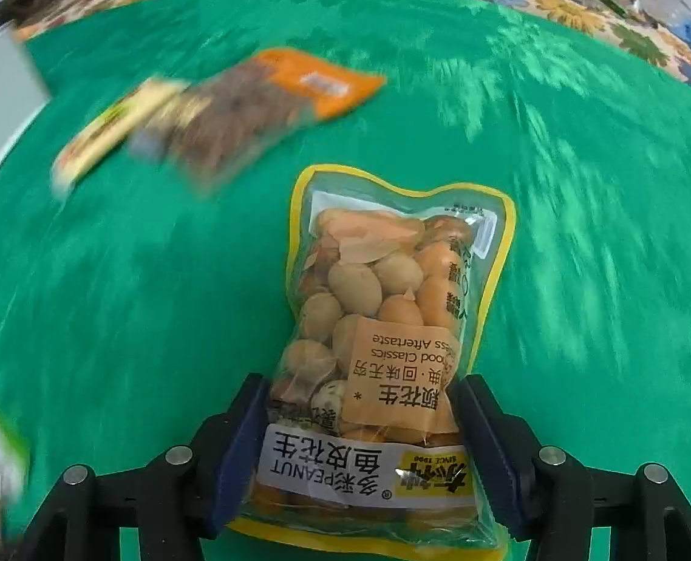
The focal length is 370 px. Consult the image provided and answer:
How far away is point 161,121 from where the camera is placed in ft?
0.61

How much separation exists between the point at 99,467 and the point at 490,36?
378 mm

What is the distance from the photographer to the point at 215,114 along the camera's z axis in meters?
0.18

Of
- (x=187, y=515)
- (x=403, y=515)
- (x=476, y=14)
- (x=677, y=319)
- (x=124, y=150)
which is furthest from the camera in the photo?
(x=476, y=14)

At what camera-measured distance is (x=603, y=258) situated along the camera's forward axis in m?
0.15

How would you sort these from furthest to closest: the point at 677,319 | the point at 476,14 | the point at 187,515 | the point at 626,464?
the point at 476,14, the point at 677,319, the point at 626,464, the point at 187,515

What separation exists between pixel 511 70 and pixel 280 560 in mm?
310

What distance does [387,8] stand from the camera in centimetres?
26.8

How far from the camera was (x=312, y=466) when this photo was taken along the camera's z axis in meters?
0.09

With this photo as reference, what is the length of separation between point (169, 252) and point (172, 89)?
123mm

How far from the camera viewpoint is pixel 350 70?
0.22 metres

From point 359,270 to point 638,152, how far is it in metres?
0.22

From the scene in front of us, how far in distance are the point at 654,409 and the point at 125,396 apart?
228mm

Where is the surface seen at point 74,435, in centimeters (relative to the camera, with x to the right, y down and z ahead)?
(-12.0, 6.7, 12.3)

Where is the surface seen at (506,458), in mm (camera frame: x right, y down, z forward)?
(35, 39, 71)

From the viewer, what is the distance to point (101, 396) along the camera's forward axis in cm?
13.1

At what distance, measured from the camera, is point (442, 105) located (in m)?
0.20

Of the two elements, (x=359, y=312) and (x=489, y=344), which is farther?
(x=489, y=344)

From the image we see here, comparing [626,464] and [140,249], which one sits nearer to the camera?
[626,464]

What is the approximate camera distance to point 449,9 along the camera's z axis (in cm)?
26.8

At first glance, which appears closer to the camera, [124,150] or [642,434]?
[642,434]

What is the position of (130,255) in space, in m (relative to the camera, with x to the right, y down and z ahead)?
(-0.106, -0.012, 0.162)

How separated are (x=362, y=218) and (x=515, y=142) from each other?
0.12 meters
